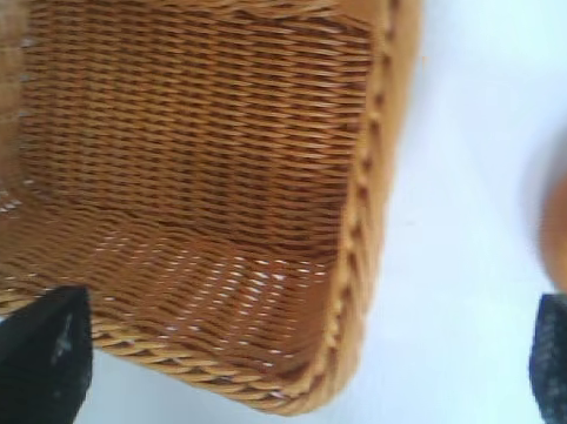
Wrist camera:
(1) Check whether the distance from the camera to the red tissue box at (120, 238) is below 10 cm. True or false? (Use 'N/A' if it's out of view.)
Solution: N/A
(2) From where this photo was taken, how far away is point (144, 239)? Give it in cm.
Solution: About 33.5 cm from the camera.
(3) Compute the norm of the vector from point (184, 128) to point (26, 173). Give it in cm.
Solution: roughly 11.4 cm
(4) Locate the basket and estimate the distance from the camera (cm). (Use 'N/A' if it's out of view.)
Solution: (380, 141), 20.0 cm
